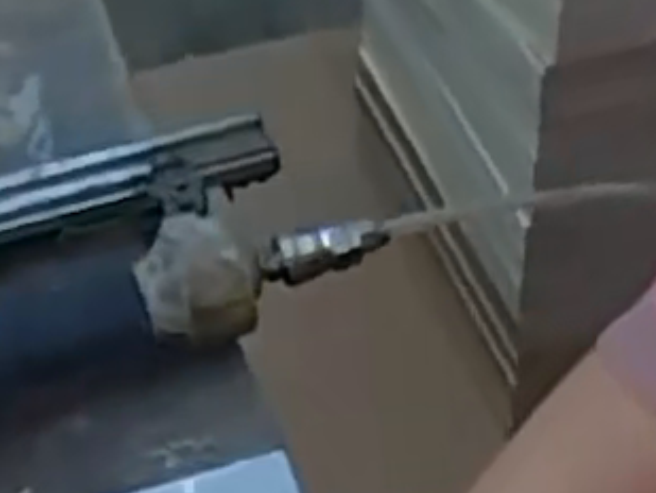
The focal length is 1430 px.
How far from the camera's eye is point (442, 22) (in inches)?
33.26

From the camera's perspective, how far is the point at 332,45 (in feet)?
3.88

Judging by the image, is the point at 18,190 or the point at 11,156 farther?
the point at 11,156

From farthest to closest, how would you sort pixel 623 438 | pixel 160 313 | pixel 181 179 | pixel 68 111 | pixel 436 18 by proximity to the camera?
pixel 436 18 → pixel 68 111 → pixel 181 179 → pixel 160 313 → pixel 623 438

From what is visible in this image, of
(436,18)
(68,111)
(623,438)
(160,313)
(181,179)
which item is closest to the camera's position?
(623,438)

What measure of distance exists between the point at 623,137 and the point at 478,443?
1.306 ft

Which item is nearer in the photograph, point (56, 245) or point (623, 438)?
point (623, 438)

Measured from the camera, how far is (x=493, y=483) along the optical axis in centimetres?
40.5

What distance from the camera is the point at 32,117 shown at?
0.73m

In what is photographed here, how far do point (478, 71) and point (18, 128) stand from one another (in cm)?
25.2

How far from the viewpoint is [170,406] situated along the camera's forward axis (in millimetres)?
595

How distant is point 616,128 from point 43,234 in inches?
11.72

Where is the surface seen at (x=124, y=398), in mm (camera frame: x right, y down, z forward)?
(-85, 63, 593)

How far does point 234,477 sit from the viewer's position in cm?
54.9

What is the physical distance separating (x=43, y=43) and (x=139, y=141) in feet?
0.43

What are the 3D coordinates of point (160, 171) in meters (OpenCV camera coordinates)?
(-0.078, -0.035, 0.662)

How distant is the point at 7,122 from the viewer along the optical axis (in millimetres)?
730

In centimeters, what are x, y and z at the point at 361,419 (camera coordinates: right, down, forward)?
(2.5, 12.9, 107.5)

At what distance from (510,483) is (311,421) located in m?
0.68

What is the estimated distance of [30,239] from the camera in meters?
0.64

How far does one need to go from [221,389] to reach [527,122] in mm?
227

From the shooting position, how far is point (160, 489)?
54.9 centimetres

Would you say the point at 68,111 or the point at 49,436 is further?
the point at 68,111
